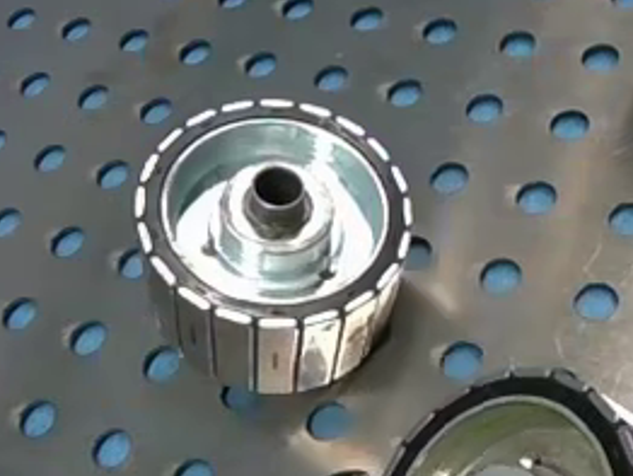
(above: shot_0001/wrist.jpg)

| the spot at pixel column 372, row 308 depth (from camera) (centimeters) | 13.2 |
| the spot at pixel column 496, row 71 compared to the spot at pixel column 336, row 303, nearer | spot at pixel column 336, row 303 |
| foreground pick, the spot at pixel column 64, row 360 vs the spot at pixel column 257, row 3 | spot at pixel column 64, row 360 |
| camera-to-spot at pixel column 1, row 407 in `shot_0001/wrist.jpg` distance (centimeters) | 15.4 |
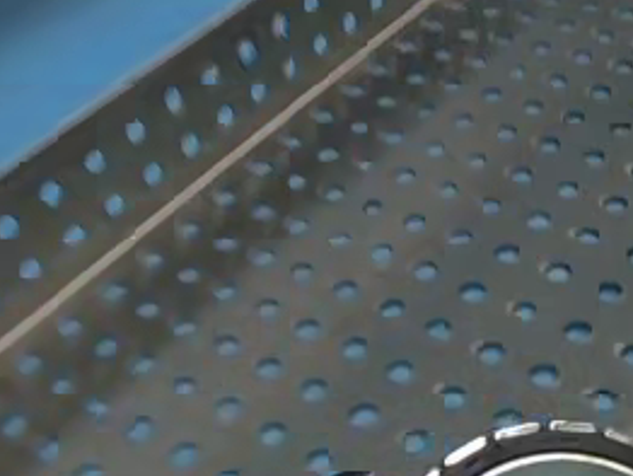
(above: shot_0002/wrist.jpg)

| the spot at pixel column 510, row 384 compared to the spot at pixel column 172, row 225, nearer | spot at pixel column 510, row 384 |
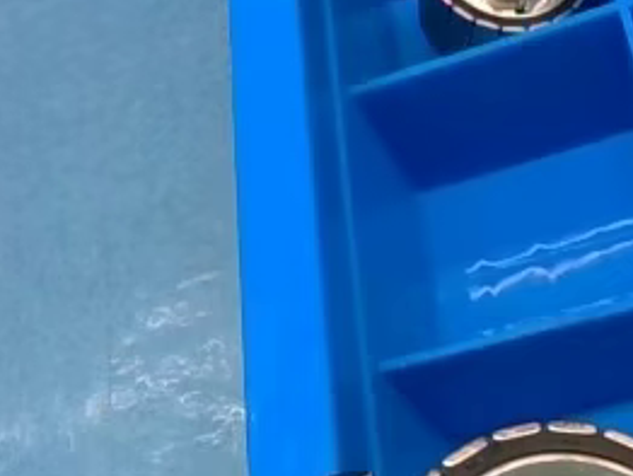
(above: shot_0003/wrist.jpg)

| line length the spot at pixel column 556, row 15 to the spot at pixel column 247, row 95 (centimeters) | 6.2 |
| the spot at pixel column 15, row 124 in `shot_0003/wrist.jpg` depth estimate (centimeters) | 30.1 |
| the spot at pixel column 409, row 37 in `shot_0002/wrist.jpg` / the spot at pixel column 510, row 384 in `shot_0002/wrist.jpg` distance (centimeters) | 18.6 |
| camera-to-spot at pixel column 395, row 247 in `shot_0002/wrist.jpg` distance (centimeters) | 30.4 |
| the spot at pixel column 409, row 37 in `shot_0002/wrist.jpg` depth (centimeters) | 39.4 |
